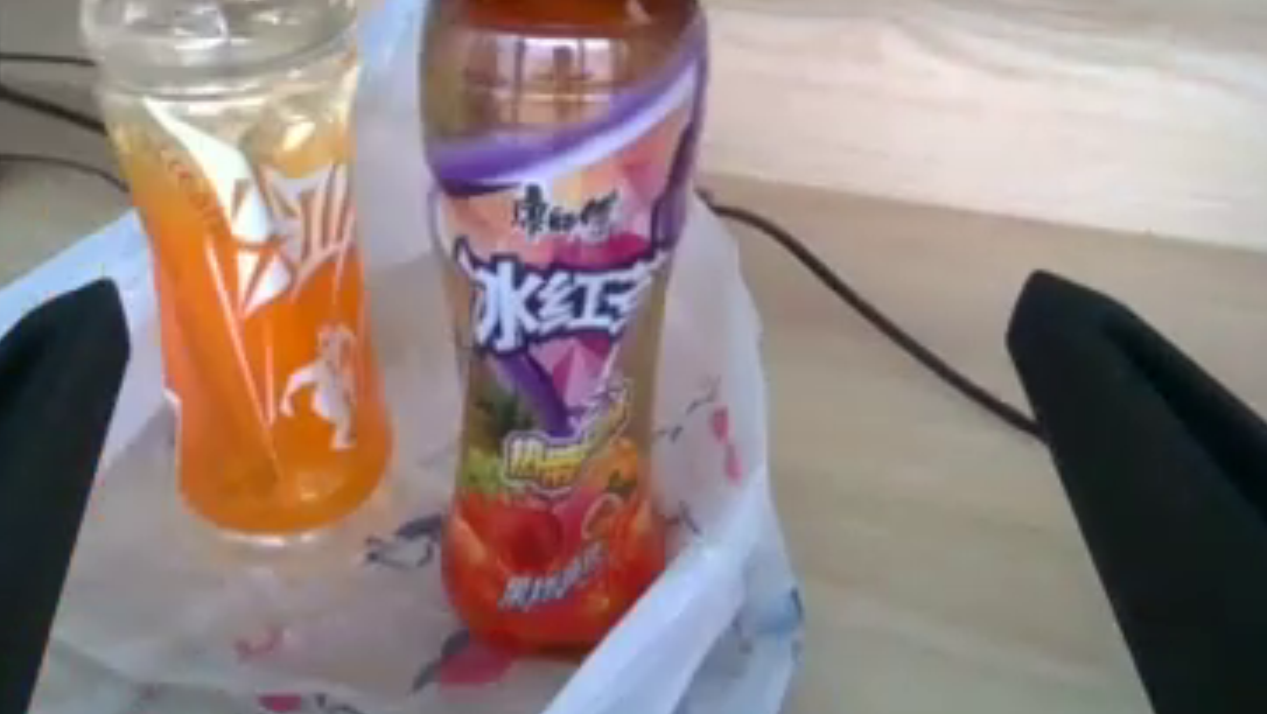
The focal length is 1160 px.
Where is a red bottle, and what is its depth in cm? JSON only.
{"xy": [561, 257], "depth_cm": 24.8}
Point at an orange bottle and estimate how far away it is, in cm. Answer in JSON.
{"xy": [236, 222], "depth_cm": 28.6}
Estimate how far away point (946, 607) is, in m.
0.34
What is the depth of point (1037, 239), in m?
0.52
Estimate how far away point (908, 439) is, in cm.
40.3
